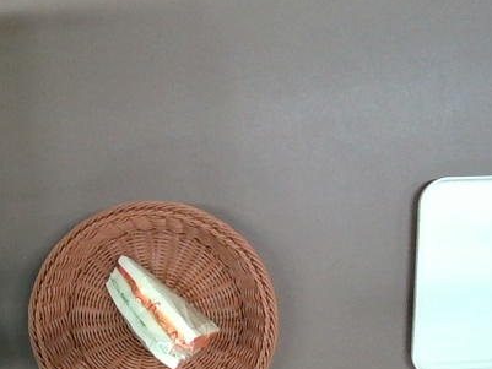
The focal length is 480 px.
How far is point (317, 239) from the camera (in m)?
0.605
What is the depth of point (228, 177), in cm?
58.7
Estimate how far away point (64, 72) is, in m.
0.560
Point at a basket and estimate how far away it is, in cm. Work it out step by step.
Location: (73, 346)
Edge pixels: (28, 320), (277, 320)
Apparent span = 277 - 28 = 249 px
Actual span ~ 29.2 cm
Distance = focal length * actual span / apparent span = 480 * 29.2 / 249 = 56.3 cm
